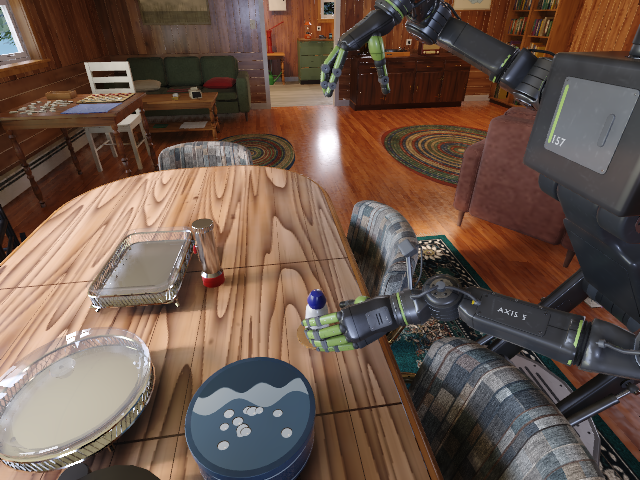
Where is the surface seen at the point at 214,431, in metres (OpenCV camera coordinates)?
(-0.150, 0.272, 0.511)

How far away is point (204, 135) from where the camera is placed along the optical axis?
185.65 inches

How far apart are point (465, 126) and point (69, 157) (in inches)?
195.26

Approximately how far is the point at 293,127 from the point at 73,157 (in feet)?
8.71

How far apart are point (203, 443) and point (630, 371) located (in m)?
0.56

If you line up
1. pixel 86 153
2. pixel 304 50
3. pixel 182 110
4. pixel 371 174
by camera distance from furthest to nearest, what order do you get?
pixel 304 50, pixel 182 110, pixel 86 153, pixel 371 174

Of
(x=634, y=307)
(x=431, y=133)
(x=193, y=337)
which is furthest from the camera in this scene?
(x=431, y=133)

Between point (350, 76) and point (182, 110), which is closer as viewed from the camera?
point (182, 110)

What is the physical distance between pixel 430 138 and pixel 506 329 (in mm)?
4376

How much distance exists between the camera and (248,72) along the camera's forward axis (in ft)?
18.75

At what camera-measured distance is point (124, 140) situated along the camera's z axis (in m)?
4.55

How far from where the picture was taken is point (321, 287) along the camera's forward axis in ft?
2.94

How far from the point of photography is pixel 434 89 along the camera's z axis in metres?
5.79

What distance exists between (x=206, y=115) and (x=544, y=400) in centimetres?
596.2

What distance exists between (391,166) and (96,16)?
4702 mm

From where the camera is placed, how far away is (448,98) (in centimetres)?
589.8

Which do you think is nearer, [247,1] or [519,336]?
[519,336]

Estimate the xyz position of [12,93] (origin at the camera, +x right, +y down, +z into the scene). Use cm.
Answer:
(-274.4, -130.7, 320.8)

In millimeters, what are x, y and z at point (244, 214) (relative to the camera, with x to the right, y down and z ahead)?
(-258, -87, 1230)

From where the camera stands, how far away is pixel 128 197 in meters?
1.35

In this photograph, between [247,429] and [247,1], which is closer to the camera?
[247,429]

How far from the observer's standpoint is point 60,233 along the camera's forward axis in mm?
1130

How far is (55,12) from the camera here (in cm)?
400.1
